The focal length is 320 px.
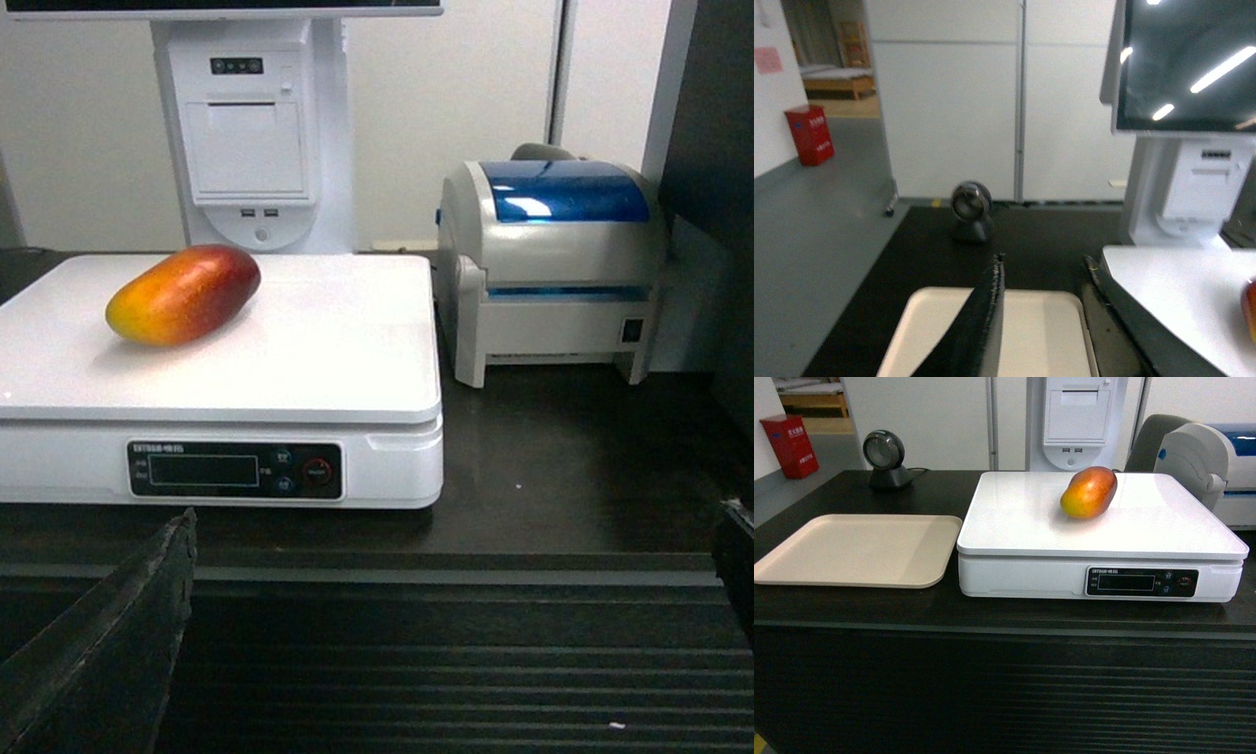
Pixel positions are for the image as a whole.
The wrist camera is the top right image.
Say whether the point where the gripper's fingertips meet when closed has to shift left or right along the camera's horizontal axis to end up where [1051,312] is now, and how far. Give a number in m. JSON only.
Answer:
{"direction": "right", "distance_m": 0.059}

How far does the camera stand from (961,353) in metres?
0.064

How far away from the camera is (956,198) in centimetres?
67.4

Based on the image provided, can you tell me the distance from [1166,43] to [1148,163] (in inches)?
7.82

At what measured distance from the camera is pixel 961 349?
65 millimetres

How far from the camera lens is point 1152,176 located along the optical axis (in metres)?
0.574

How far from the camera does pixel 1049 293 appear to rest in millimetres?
563

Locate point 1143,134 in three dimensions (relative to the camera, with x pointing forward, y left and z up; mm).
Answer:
(480, -200, 94)

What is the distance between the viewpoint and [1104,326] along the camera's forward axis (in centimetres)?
8.1

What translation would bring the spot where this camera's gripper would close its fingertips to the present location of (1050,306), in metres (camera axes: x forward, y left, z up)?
(0.448, -0.058, -0.169)

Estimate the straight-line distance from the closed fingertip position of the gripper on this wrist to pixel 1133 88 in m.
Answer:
0.453

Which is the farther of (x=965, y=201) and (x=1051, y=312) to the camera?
(x=965, y=201)

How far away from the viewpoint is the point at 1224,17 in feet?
1.484

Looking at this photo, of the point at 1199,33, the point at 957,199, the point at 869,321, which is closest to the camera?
the point at 1199,33

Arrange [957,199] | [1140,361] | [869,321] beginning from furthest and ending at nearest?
[957,199]
[869,321]
[1140,361]

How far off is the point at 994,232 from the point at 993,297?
0.666m

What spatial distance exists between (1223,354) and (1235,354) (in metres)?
0.012

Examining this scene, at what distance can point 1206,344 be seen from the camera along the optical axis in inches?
15.39

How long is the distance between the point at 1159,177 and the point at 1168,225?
0.104 m

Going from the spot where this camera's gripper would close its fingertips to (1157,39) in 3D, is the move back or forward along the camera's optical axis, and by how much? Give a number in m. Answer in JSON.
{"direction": "forward", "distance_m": 0.361}

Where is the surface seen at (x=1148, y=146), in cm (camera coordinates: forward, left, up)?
(56.7, -24.6, 8.8)

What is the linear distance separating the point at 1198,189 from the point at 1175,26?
10.48 inches

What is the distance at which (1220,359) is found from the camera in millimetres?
375

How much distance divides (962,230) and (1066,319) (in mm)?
295

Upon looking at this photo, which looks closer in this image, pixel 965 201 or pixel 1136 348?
pixel 1136 348

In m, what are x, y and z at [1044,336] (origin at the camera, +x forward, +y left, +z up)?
(0.494, -0.051, -0.221)
